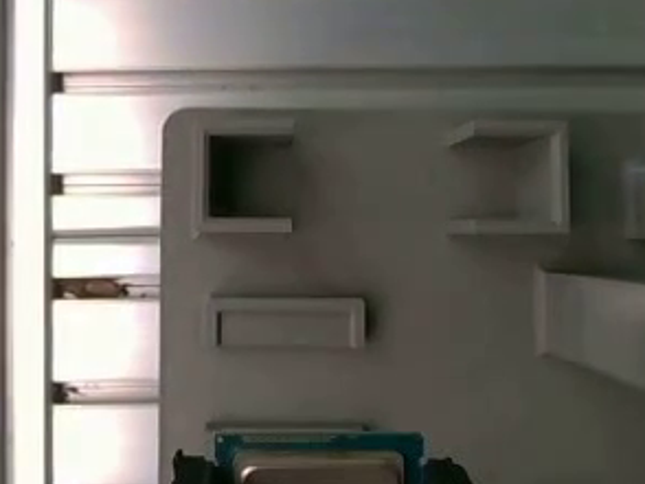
The spot at pixel (x=47, y=226) from the spot at pixel (x=352, y=382), distance (mm)? Answer: ~130 mm
Work out how far the spot at pixel (x=275, y=463) is from the camera's viewpoint. (Unit: mm) Answer: ~154 mm
How far back from the lens is the spot at pixel (x=270, y=244) (mm)? Answer: ~329 mm
Using depth, how far is the spot at pixel (x=494, y=132) from the spot at pixel (x=510, y=406) (mm)? Answer: ~108 mm
please estimate depth for the spot at pixel (x=494, y=132)
(Unit: mm) Answer: ~298 mm
Find the depth of the spot at pixel (x=352, y=382). (Unit: mm) Answer: ~333 mm
Under 180 mm from the camera, the spot at pixel (x=639, y=193)? Answer: No
How long would a straight line from the spot at pixel (x=639, y=193) to the spot at pixel (x=275, y=463) be (mm)? Answer: ~225 mm
